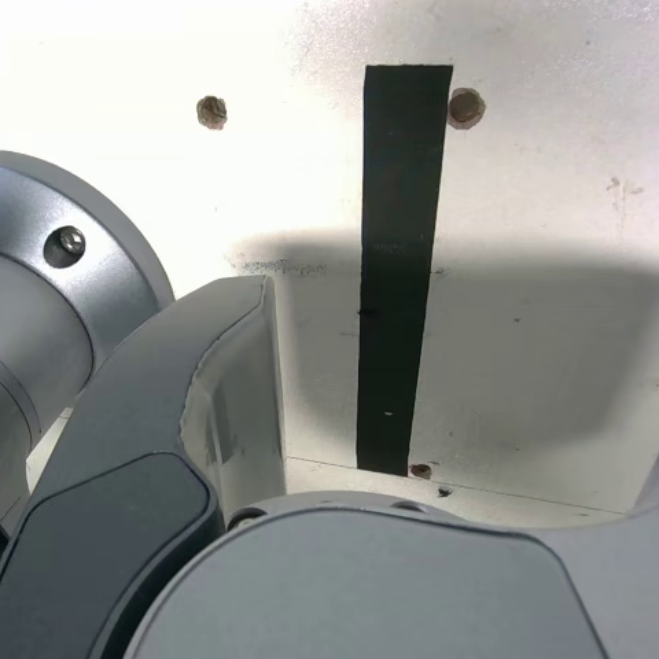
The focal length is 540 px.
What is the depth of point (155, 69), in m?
0.141
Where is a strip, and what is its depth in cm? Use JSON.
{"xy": [404, 96], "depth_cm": 12.9}
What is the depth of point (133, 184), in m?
0.164
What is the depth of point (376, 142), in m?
0.137
